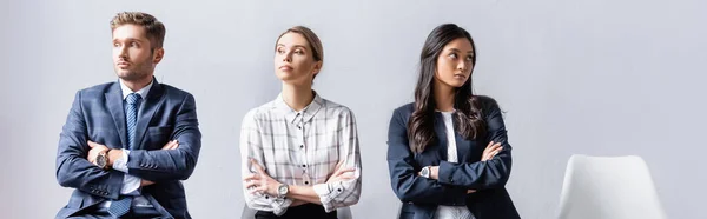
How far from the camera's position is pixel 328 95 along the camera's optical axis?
4477mm

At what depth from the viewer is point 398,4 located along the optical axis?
4.49 m

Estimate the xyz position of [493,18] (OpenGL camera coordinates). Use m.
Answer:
(0.74, 0.48, -4.52)

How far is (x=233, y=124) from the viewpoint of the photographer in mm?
4473

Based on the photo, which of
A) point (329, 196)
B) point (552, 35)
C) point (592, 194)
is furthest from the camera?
point (552, 35)

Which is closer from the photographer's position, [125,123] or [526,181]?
[125,123]

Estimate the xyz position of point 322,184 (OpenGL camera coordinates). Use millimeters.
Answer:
(-120, -288, -3291)

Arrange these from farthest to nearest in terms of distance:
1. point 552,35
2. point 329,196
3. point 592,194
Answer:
point 552,35, point 592,194, point 329,196

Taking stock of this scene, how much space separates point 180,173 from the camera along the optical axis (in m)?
3.22

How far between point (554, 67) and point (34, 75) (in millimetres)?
2718

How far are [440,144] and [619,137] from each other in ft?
5.19

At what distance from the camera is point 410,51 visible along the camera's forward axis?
4.48 meters

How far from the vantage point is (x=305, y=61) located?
11.1 feet

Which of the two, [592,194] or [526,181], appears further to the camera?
[526,181]

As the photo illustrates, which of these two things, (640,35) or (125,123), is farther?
(640,35)

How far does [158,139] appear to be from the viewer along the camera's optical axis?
10.8 ft

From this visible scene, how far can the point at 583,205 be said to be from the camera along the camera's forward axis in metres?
3.81

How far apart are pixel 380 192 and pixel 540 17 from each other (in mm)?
1261

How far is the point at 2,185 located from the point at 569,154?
299 cm

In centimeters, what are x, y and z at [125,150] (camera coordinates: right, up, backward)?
(-86, -15, -322)

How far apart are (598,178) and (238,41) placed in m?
1.91

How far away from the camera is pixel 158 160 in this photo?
3.18m

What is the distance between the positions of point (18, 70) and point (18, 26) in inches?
8.8
